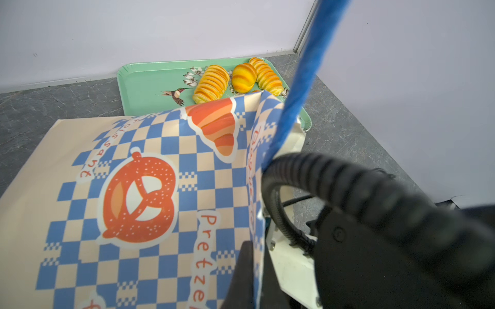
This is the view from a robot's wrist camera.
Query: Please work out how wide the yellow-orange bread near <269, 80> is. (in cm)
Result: Around 6.0cm.
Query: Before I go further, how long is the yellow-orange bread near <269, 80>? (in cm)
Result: Around 13.8cm.
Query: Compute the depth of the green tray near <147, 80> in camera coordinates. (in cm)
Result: Around 43.5cm.
